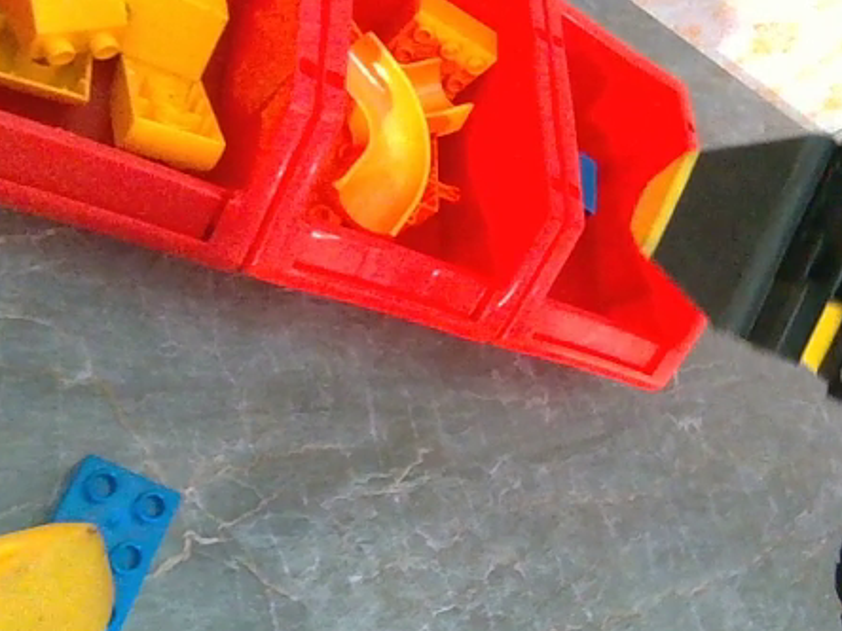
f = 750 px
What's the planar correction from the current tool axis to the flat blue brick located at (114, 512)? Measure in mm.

It's 107 mm to the left and 89 mm down.

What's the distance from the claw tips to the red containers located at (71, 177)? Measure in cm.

19.8 cm, roughly.

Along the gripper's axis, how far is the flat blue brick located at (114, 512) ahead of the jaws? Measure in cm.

About 10.1 cm.

